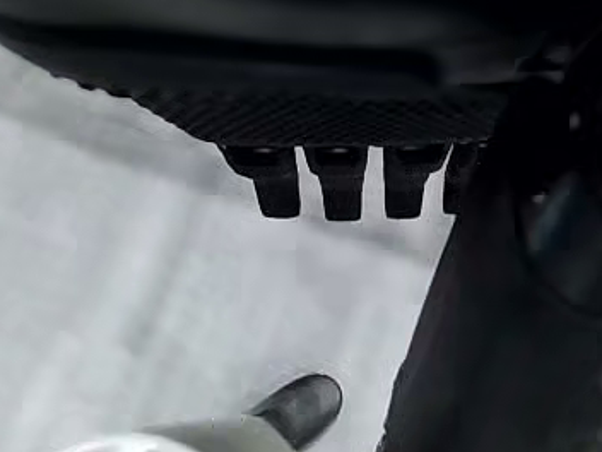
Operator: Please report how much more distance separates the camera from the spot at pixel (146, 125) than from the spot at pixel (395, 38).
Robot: 71.8 centimetres
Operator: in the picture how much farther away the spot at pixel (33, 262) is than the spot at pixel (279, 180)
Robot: 56.2 centimetres
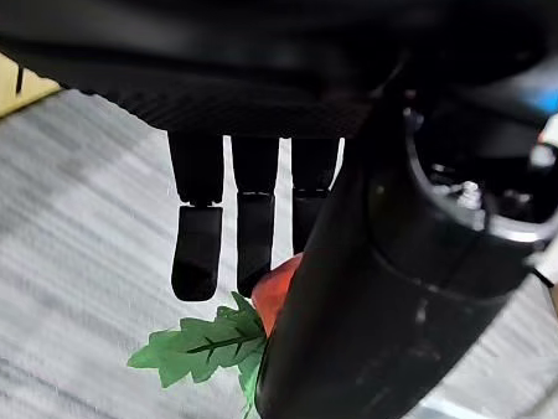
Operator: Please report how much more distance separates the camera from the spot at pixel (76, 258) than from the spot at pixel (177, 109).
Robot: 70.3 centimetres
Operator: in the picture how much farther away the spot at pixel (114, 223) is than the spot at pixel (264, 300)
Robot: 74.8 centimetres
